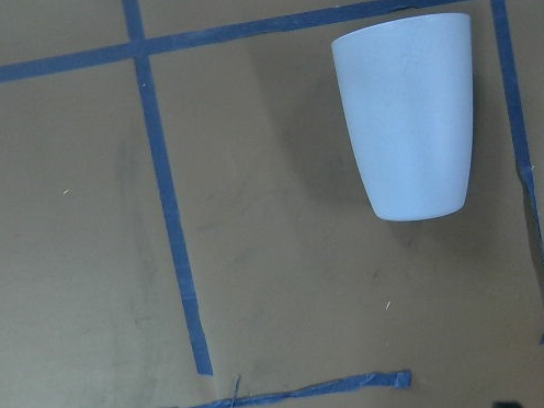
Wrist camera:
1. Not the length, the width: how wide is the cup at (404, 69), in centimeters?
Approximately 7.2 cm.
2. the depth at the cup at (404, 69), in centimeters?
27.3 cm.
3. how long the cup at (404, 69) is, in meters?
around 0.108 m
